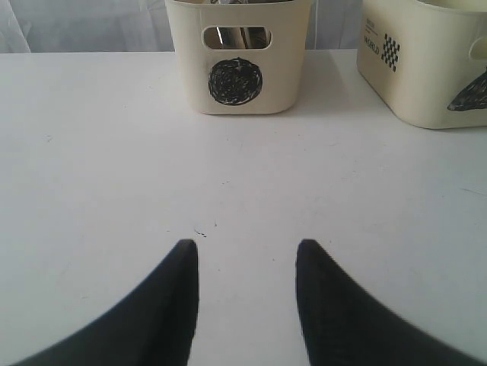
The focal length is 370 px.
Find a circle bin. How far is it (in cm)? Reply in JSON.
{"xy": [227, 81], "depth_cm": 46.1}
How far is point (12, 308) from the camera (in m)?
0.28
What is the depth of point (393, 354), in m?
0.06
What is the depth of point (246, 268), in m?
0.30
